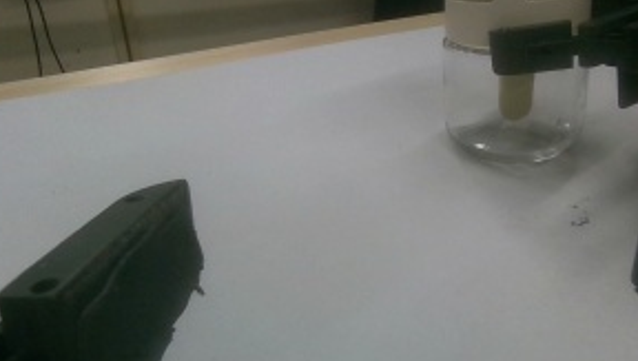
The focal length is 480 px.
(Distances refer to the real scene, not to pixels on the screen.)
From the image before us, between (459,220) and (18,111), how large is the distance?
1.001 ft

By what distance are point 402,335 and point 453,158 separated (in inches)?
5.62

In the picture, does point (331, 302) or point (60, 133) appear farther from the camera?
point (60, 133)

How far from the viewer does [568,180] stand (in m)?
0.273

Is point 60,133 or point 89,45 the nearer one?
point 60,133

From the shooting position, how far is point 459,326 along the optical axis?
18.8cm

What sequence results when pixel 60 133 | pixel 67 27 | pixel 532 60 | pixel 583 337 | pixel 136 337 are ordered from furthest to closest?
pixel 67 27
pixel 60 133
pixel 532 60
pixel 583 337
pixel 136 337

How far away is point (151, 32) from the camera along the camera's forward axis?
1.443 m

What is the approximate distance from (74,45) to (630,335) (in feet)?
4.788

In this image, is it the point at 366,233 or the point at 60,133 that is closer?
the point at 366,233

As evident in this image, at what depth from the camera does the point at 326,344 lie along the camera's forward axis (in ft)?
0.601

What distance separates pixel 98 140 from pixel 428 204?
209mm

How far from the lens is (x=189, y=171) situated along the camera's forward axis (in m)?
0.285

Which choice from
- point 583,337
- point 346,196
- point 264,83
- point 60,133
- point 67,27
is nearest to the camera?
point 583,337

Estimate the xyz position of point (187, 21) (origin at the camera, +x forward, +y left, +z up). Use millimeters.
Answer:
(1483, 393, 482)

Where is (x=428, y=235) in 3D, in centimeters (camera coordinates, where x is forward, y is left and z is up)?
(23.4, -5.4, -2.7)

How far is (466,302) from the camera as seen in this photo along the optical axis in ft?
0.648

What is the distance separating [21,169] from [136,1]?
124.3 cm

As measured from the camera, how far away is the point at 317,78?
40.1cm

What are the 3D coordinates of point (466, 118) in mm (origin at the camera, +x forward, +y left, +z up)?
(278, -88, 37)

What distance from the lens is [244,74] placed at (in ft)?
1.341

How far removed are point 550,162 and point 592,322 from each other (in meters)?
0.129

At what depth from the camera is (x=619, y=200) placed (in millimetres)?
256
